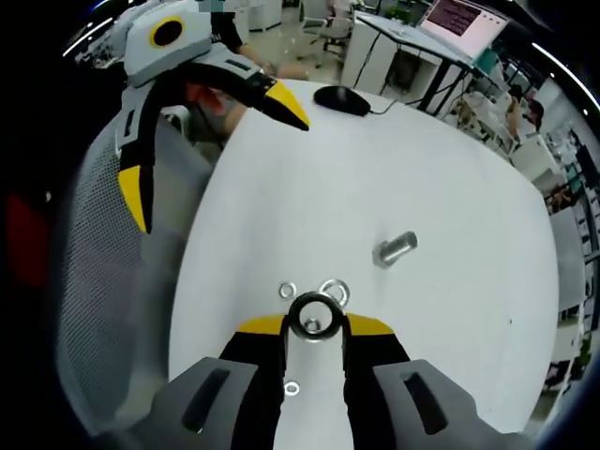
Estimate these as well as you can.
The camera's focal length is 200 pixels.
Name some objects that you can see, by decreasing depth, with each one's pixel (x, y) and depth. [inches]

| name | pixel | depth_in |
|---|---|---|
| black computer mouse | [340, 98] | 12.2 |
| white desk | [432, 236] | 10.0 |

